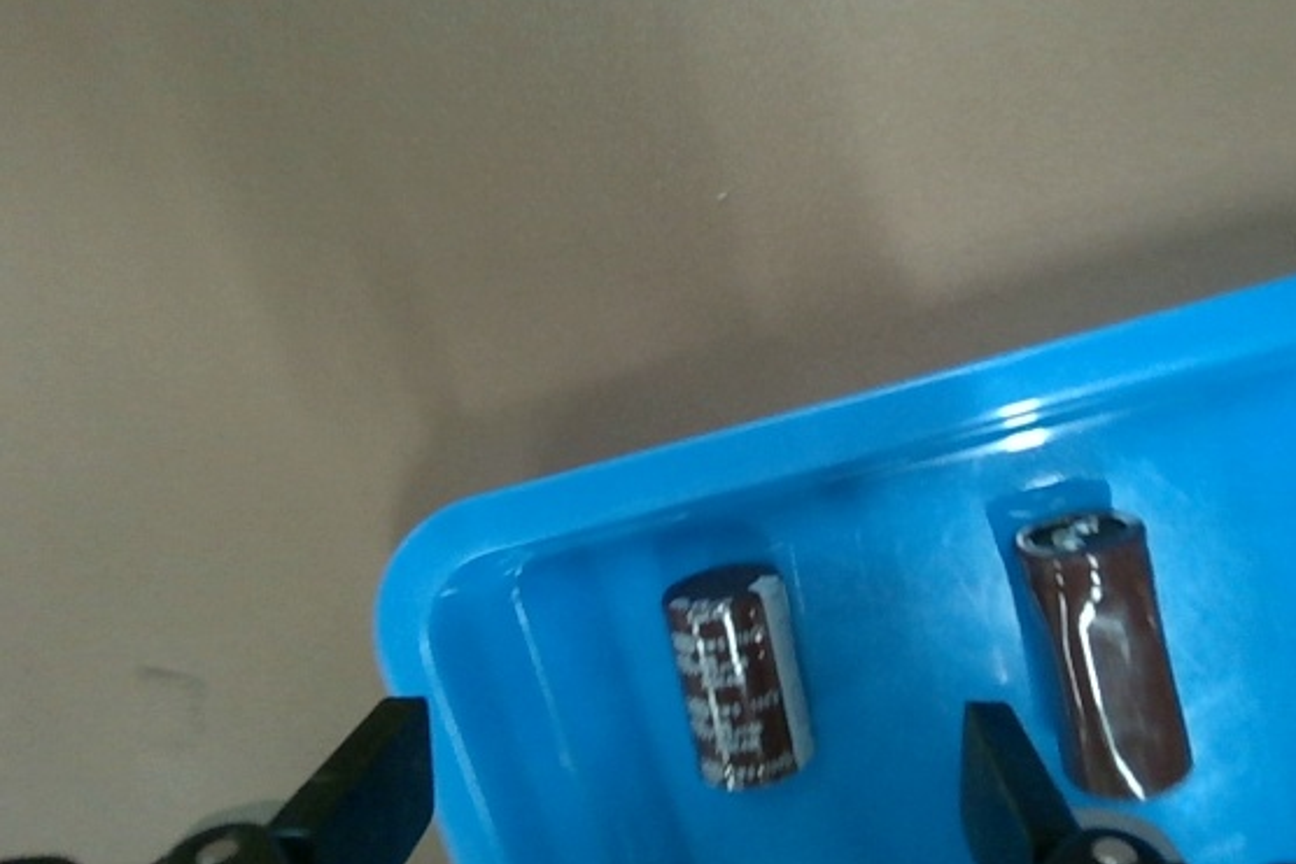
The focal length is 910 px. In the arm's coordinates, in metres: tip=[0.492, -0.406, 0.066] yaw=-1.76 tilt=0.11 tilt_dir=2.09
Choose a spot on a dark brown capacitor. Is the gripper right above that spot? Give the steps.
Dark brown capacitor: pixel (728, 613)
Going straight down, the gripper lands at: (724, 650)
Error right in the picture ≈ 0.001 m
Error up in the picture ≈ 0.009 m
Picture right, in the arm's axes = (cos(yaw), sin(yaw)) = (cos(-1.76), sin(-1.76)) = (-0.188, -0.982)
Picture up, in the arm's axes = (-sin(yaw), cos(yaw)) = (0.982, -0.188)
Move = error right × picture right + error up × picture up = 0.001 × (-0.188, -0.982) + 0.009 × (0.982, -0.188) = (0.009, -0.003) m
Target = tip + move = (0.492, -0.406) + (0.009, -0.003) = (0.501, -0.409) m
Distance to move = √(0.009² + (-0.003)²) = 0.009 m
Lined up (within 0.02 m)? 0.009 < 0.02, so yes
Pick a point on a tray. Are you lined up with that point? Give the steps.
Tray: pixel (1292, 432)
Going straight down, the gripper lands at: (724, 650)
Error right in the picture ≈ 0.134 m
Error up in the picture ≈ 0.045 m
Picture right, in the arm's axes = (cos(yaw), sin(yaw)) = (cos(-1.76), sin(-1.76)) = (-0.188, -0.982)
Picture up, in the arm's axes = (-sin(yaw), cos(yaw)) = (0.982, -0.188)
Move = error right × picture right + error up × picture up = 0.134 × (-0.188, -0.982) + 0.045 × (0.982, -0.188) = (0.019, -0.140) m
Target = tip + move = (0.492, -0.406) + (0.019, -0.140) = (0.511, -0.546) m
Distance to move = √(0.019² + (-0.140)²) = 0.141 m
Lined up (within 0.02 m)? 0.141 ≥ 0.02, so no
